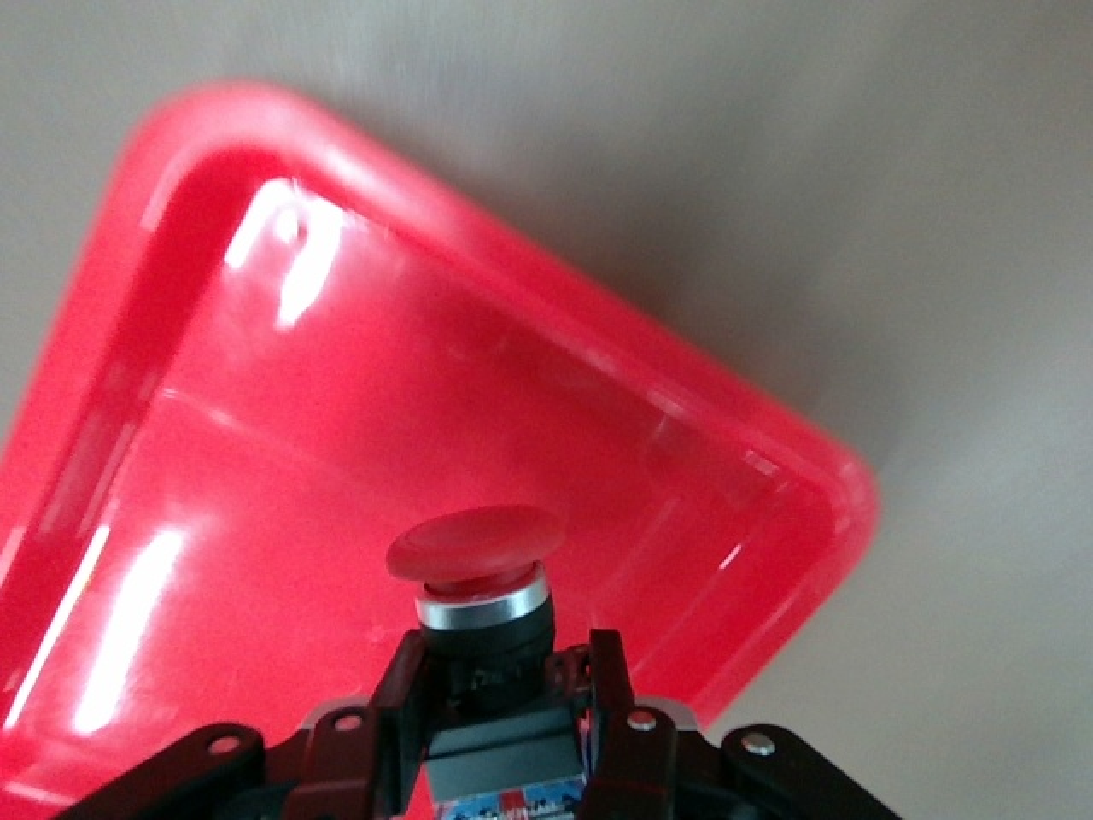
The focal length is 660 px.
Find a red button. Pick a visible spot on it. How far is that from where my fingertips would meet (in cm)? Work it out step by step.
Where the fingertips would meet: at (510, 667), depth ≈ 16.4 cm
Red button: at (473, 549), depth ≈ 15.1 cm
Forward = object depth - fingertip depth = 15.1 - 16.4 = -1.3 cm
Right of the fingertips ≈ -0.7 cm
Down from the fingertips ≈ -3.2 cm
Straight-line distance = √(forward² + right² + down²) = √((-1.3)² + (-0.7)² + (-3.2)²) = 3.5 cm
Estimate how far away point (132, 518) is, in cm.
23.5
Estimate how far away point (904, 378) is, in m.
0.247
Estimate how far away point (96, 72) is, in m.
0.184
